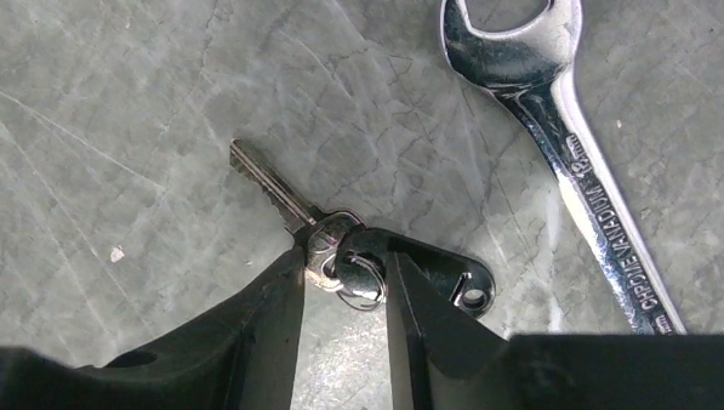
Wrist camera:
The nearer to the camera, of the spot at pixel (38, 322) and the spot at pixel (17, 121), is the spot at pixel (17, 121).
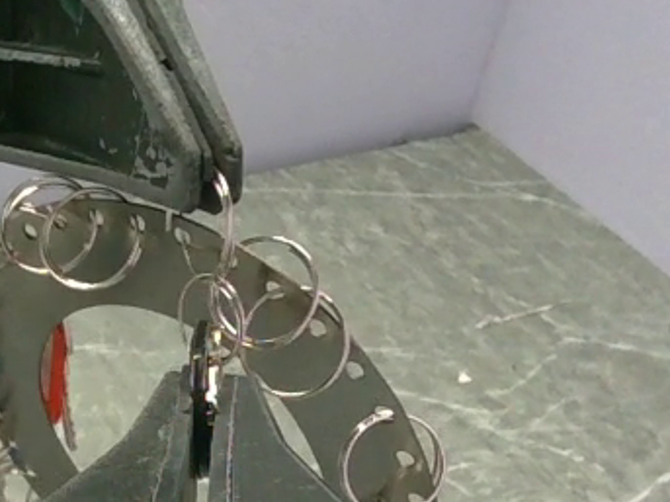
The nearer to the camera, of the spot at pixel (159, 469) and the spot at pixel (88, 454), is the spot at pixel (159, 469).
